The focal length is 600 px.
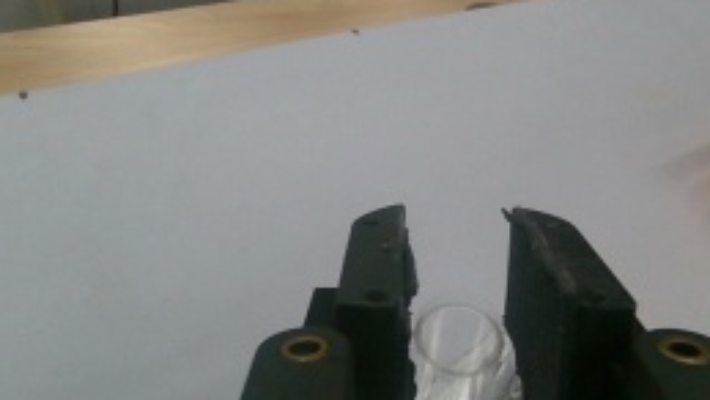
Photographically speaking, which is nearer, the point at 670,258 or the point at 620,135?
the point at 670,258

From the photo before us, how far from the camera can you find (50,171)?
0.281 metres

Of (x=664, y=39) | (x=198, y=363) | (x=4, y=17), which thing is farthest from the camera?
(x=4, y=17)

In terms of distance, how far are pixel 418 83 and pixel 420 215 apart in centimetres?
11.8

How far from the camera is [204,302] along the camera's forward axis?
0.768 ft

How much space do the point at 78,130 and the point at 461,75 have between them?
0.734 ft

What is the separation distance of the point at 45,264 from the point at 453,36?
29.8cm

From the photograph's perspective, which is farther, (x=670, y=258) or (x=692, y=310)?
(x=670, y=258)

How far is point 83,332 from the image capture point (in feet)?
0.718

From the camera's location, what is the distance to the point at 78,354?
0.212 meters

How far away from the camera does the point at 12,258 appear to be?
241 millimetres

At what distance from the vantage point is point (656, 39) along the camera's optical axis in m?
0.456

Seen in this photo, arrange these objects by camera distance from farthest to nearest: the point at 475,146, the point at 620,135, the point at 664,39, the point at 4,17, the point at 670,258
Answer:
the point at 4,17
the point at 664,39
the point at 620,135
the point at 475,146
the point at 670,258

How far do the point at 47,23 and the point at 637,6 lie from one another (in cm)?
145.6

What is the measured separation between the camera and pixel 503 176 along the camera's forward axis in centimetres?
31.2

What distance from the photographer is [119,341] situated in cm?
21.7

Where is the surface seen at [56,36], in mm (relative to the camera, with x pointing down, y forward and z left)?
(-103, 403, 190)

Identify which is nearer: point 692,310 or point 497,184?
point 692,310

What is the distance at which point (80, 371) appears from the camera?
207 mm

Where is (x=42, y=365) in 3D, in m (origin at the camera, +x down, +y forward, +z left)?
(0.057, 0.207, 0.107)

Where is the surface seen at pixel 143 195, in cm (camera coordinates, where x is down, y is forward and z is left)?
(-0.1, 27.5, 9.4)

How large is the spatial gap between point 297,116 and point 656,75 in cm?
26.0
